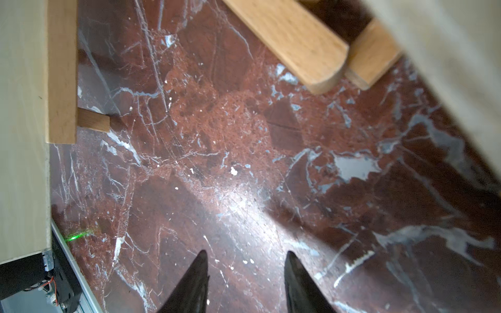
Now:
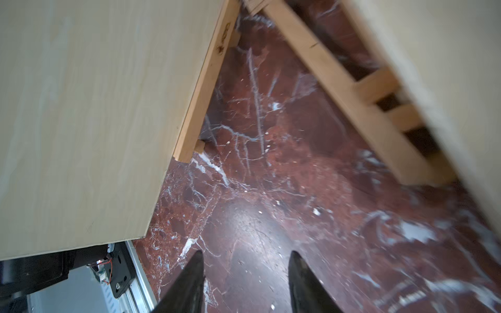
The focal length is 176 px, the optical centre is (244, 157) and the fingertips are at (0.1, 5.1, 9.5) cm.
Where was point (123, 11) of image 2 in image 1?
out of view
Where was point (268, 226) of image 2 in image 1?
[187, 204]
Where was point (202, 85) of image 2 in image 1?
[50, 26]
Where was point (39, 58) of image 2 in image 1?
out of view
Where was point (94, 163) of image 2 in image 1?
out of view
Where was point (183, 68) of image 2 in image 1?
out of view
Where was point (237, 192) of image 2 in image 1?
[150, 170]
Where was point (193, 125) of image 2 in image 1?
[54, 89]
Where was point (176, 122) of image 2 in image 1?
[34, 90]
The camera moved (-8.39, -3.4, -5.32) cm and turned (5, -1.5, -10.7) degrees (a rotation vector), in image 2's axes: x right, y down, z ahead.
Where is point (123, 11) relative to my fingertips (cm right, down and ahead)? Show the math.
Match in image 1: out of view, so can't triangulate
Depth ≈ 15.2 cm
Right of the camera ≈ -10.5 cm
Down from the camera ≈ -11.8 cm
Offset = (right, down, depth) - fingertips = (-10.5, -11.8, 15.2) - (0.1, 5.1, 9.5) = (-10.6, -16.9, 5.7) cm
Would the fingertips close on that exact spot? no
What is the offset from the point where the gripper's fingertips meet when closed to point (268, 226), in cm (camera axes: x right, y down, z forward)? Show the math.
Match in image 1: (187, 204)
Lens distortion: small
Corrected for the turn = (187, 204) rotated by (-5, 1.5, 10.7) degrees = (181, 209)
Parallax in x = 181 - 268 = -87 px
Pixels from centre = 181 - 244 = -63 px
Depth = (focal length * move right - pixels from centre * move ahead) / parallax = (176 * (-8.39) - (-63) * (-5.32)) / (-87) = (-1476.64 - 335.16) / (-87) = -1811.8 / (-87) = 20.8 cm
Right of the camera ≈ 2.8 cm
Down from the camera ≈ 7.7 cm
Offset = (right, down, depth) - fingertips = (2.8, 7.7, 20.8) - (0.1, 5.1, 9.5) = (2.7, 2.6, 11.3) cm
Would the fingertips close on that exact spot? no
